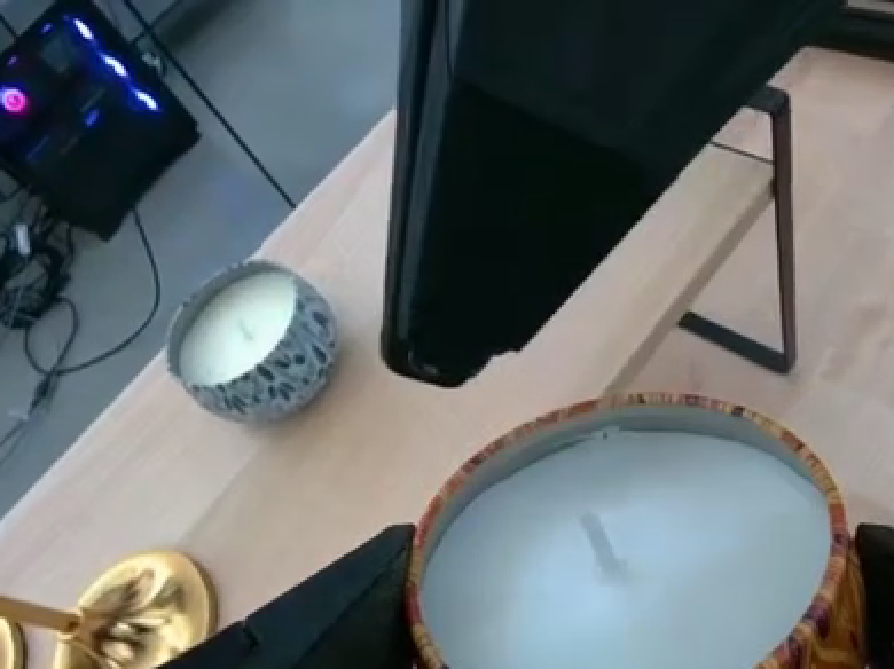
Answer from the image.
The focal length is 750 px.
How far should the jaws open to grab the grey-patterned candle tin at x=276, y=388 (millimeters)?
60 mm
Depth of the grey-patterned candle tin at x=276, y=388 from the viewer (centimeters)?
27.3 cm
